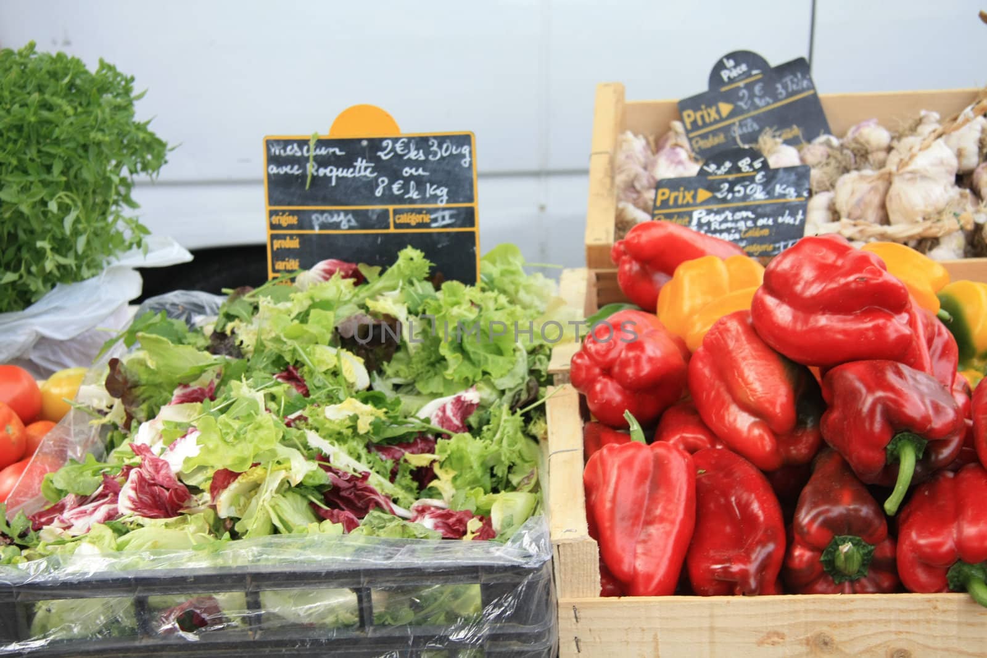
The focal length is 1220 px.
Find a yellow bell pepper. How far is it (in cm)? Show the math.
Pixel: (704, 288)
Opposite edges: (657, 315), (754, 259)
Size in the image = √((754 − 657)² + (315 − 259)²) = 112 px
True size ≈ 9.7 cm
Distance from the camera = focal length × true size / size in the image = 1220 × 9.7 / 112 = 105.7 cm
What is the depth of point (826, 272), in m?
0.884
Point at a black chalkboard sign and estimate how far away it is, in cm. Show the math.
Pixel: (372, 201)
Opposite edges: (268, 199), (475, 203)
Size in the image = √((475 − 268)² + (203 − 199)²) = 207 px
True size ≈ 20.8 cm
Distance from the camera = focal length × true size / size in the image = 1220 × 20.8 / 207 = 122.6 cm
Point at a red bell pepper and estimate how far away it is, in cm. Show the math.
Pixel: (641, 512)
Opposite edges: (630, 415), (649, 595)
Size in the image = √((649 − 630)² + (595 − 415)²) = 181 px
True size ≈ 13.2 cm
Distance from the camera = focal length × true size / size in the image = 1220 × 13.2 / 181 = 89.0 cm
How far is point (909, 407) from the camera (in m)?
0.825
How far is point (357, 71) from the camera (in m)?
1.794
